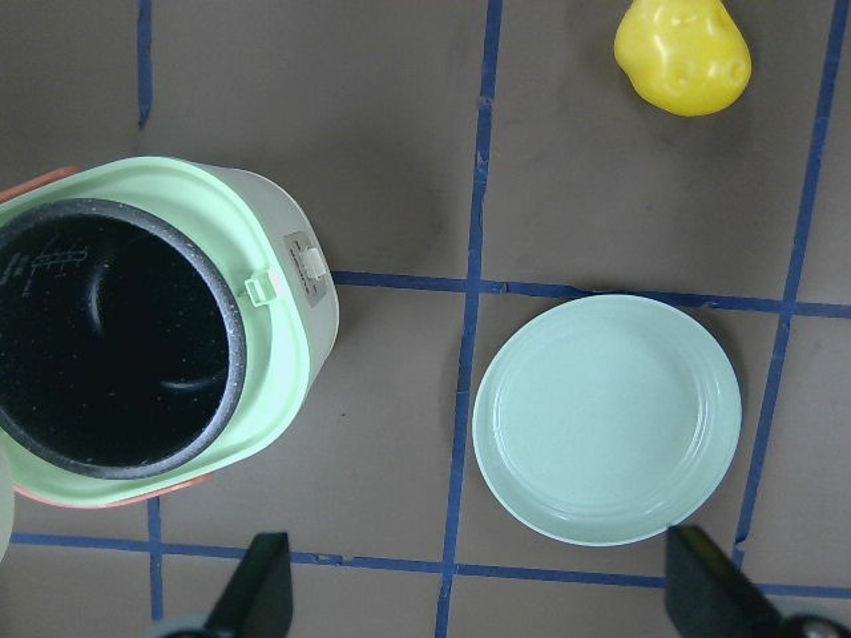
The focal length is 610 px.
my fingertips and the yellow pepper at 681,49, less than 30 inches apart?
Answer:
yes
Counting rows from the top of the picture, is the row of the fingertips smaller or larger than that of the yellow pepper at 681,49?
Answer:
larger
